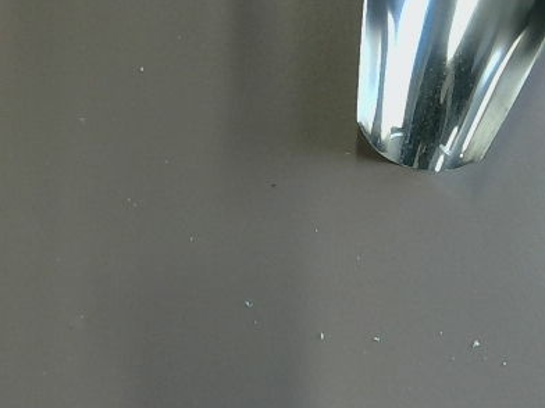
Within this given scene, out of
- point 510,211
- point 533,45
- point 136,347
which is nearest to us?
point 533,45

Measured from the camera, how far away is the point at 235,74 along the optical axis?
35.5 cm

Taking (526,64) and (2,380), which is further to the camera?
(2,380)

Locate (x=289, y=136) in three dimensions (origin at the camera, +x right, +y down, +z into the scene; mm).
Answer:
(10, -37, 350)

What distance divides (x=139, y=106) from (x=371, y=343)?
0.181 metres

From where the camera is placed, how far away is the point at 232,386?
34.9 centimetres

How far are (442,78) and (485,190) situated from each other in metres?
0.065

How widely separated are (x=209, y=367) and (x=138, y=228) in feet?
0.276

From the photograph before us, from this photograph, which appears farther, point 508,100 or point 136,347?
point 136,347

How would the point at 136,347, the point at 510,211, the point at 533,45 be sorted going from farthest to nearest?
the point at 136,347
the point at 510,211
the point at 533,45

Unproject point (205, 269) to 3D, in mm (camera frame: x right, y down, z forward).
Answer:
(-36, 36, 353)

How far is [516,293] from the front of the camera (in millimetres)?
332

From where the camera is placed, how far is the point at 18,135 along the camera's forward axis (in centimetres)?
36.8

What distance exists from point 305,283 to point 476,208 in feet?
0.329

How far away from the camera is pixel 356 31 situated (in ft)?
1.141

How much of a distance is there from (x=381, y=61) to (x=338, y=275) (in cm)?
11.5

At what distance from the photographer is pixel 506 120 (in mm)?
336

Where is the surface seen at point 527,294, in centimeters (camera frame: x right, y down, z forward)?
(13.5, 4.8, 33.1)

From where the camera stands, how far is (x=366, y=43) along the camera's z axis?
1.043 feet

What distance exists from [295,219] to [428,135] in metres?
0.084

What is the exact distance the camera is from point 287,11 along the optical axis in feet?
1.158

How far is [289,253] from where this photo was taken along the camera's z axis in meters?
0.348

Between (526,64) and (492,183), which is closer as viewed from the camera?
(526,64)
